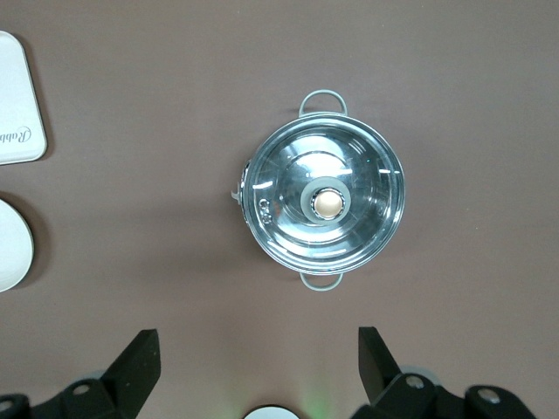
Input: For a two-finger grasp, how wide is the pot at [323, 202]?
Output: Roughly 24.5 centimetres
